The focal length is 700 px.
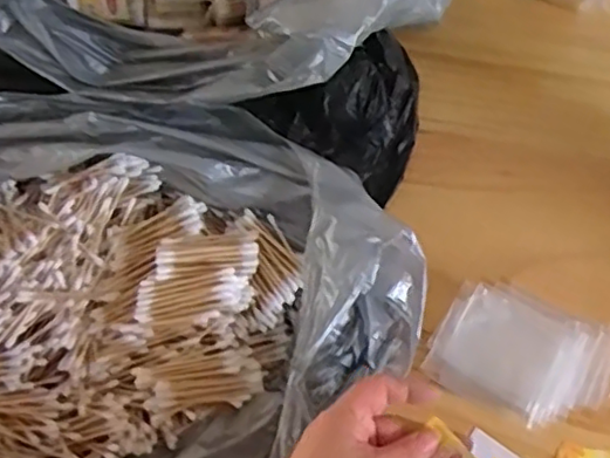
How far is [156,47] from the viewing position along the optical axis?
0.661 m

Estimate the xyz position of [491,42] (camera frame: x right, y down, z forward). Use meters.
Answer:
(0.189, -0.189, 0.689)

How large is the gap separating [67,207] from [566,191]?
43.1 centimetres

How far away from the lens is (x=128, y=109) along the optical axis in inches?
24.93

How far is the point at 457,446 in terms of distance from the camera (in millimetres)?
442

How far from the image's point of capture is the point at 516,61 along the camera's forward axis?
0.685m

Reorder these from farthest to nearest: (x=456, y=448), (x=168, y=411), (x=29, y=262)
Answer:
(x=29, y=262), (x=168, y=411), (x=456, y=448)

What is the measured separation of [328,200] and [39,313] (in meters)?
0.231

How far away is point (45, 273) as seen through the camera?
567 millimetres

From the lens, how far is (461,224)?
0.620 meters

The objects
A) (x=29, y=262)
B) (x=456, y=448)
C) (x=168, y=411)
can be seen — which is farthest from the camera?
(x=29, y=262)

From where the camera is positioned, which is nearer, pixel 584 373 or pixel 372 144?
pixel 584 373

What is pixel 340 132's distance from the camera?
614mm

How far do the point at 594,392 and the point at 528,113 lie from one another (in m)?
0.278

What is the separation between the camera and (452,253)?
606 mm

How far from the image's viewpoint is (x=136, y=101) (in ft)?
2.054

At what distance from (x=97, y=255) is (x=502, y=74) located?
0.412 m

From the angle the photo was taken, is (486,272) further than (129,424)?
Yes

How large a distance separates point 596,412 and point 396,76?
32.2cm

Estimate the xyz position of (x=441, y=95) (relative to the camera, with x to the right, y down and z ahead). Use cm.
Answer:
(13.3, -12.9, 66.5)

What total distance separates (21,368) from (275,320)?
18.3cm

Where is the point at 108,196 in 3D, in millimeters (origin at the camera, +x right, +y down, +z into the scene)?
(-154, -27, 583)

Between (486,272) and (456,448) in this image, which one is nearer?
(456,448)
